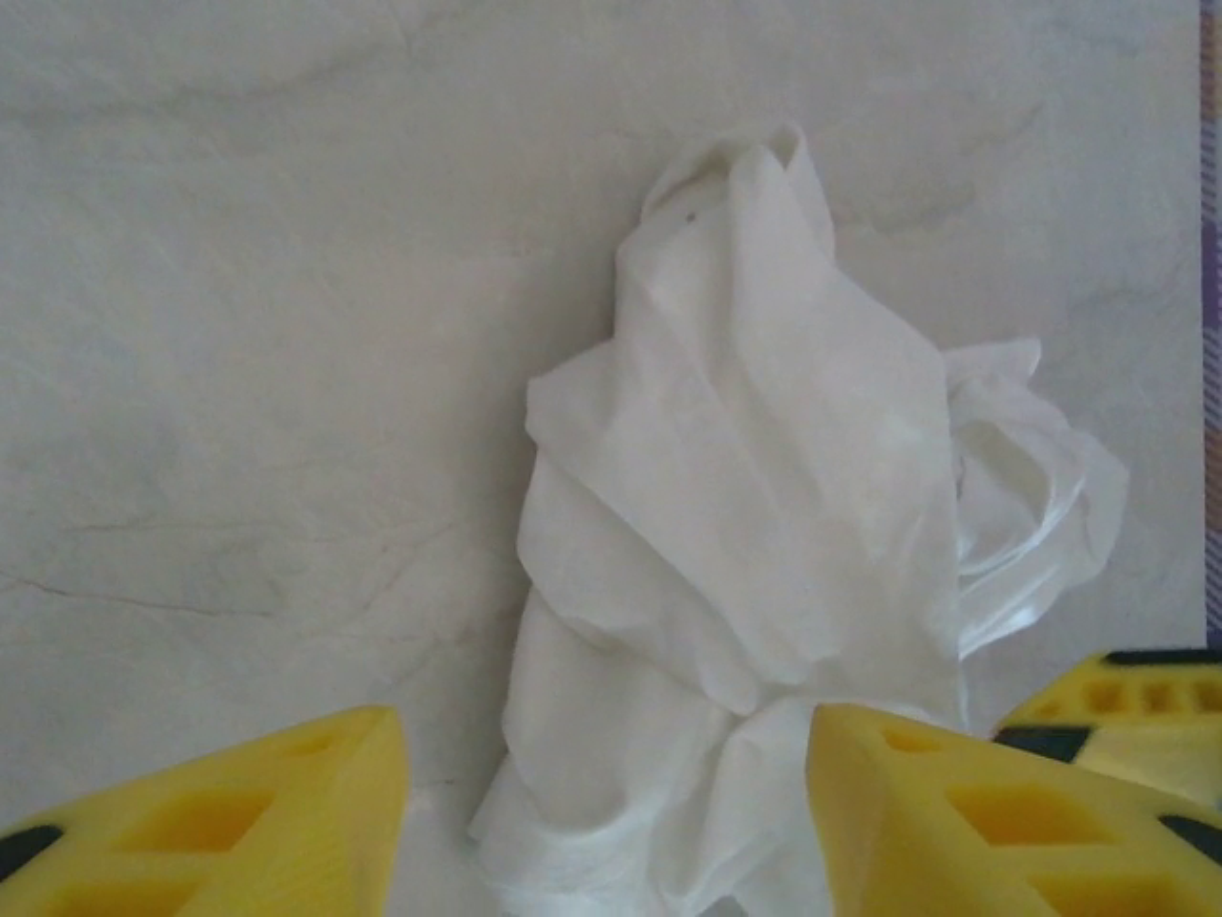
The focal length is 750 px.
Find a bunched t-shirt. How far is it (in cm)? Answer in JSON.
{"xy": [762, 478], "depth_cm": 21.6}
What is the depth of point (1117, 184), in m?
0.501
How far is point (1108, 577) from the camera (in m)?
0.494
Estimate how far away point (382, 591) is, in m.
0.234
